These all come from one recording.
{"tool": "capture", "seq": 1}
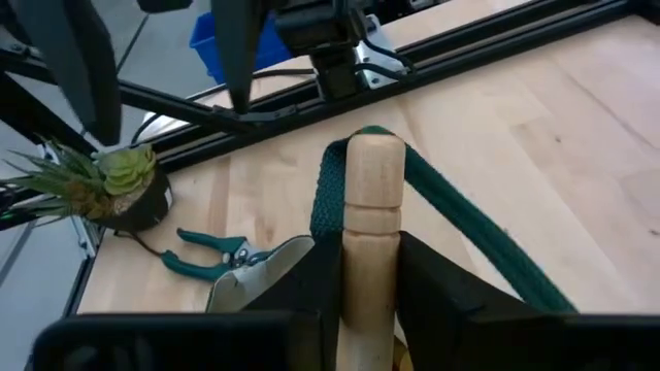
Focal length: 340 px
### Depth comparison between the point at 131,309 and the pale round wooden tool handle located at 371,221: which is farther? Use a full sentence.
Of the two, the point at 131,309 and the pale round wooden tool handle located at 371,221, the farther is the point at 131,309.

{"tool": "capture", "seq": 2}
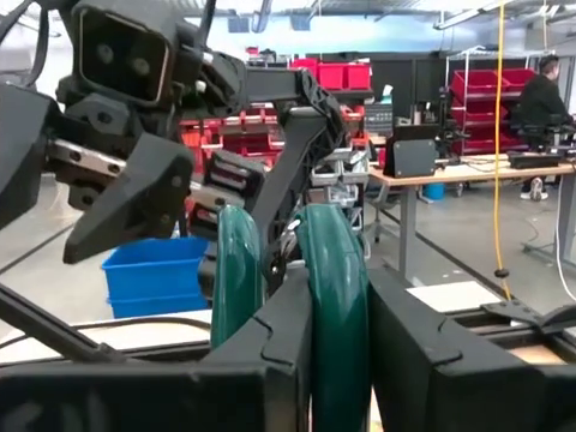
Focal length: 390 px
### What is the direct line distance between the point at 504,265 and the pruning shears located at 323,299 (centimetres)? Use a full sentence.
The Euclidean distance from the point at 504,265 to the pruning shears located at 323,299 measures 312.0 cm.

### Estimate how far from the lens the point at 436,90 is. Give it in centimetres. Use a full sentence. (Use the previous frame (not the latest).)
The range from the camera to the point at 436,90 is 42.0 cm.

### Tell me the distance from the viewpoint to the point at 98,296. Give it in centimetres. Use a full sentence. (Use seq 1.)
The distance between the lens and the point at 98,296 is 37.9 cm.

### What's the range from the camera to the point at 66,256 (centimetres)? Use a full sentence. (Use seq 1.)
The camera sees the point at 66,256 at a depth of 43.1 cm.

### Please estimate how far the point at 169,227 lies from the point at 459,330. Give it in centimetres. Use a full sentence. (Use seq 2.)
The direct distance between the point at 169,227 and the point at 459,330 works out to 18.0 cm.

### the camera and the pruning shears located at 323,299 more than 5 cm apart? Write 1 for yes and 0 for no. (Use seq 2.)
1

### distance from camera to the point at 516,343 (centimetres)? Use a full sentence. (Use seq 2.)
The estimated depth of the point at 516,343 from the camera is 47.4 cm.

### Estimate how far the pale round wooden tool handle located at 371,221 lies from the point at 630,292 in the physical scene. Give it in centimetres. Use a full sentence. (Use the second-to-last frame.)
Between the point at 630,292 and the pale round wooden tool handle located at 371,221, the distance is 25.7 cm.

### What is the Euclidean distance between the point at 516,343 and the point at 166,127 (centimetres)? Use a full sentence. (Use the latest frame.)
distance from the point at 516,343 to the point at 166,127 is roughly 48.2 cm

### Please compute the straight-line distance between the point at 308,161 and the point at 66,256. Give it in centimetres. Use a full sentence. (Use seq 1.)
The Euclidean distance from the point at 308,161 to the point at 66,256 measures 34.3 cm.

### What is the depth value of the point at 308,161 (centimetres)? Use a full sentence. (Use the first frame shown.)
Seen from the camera, the point at 308,161 lies at a depth of 41.0 cm.

